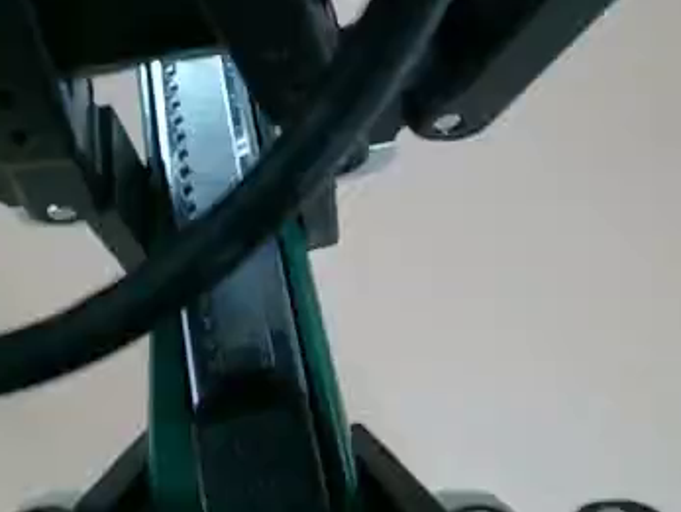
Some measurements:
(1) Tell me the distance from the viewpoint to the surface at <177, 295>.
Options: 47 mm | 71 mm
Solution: 71 mm
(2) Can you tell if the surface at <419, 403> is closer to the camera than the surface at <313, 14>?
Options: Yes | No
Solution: No
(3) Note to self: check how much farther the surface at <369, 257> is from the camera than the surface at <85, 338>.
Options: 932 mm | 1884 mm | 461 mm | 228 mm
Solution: 461 mm
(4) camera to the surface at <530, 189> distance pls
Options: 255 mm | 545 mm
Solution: 545 mm
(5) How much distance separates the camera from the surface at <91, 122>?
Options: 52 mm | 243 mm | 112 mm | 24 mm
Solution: 112 mm
